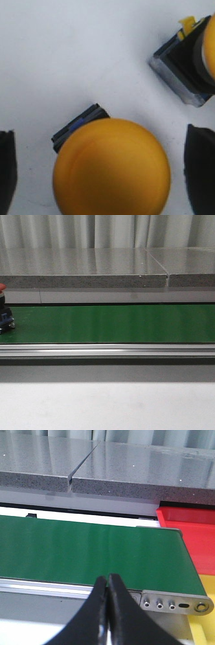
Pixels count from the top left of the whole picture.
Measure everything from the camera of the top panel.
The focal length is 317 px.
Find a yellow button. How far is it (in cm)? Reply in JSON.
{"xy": [112, 179], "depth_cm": 10.0}
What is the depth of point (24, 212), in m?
0.169
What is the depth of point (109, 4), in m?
0.181
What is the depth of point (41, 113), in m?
0.173
